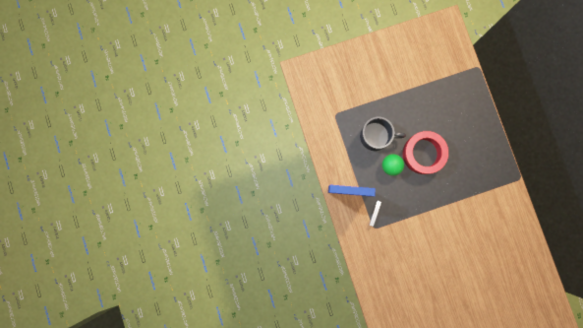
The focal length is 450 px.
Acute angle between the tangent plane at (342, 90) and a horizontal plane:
0°
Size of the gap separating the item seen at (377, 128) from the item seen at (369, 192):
10cm
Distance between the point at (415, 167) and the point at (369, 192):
17cm
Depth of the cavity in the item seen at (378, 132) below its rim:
7cm
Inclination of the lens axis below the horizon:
85°
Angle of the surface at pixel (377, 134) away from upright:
90°
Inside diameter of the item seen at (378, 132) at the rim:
7cm
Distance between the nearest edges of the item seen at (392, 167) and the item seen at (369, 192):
6cm
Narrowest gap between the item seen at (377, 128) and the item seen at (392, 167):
2cm
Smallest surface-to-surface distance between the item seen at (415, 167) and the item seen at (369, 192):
12cm
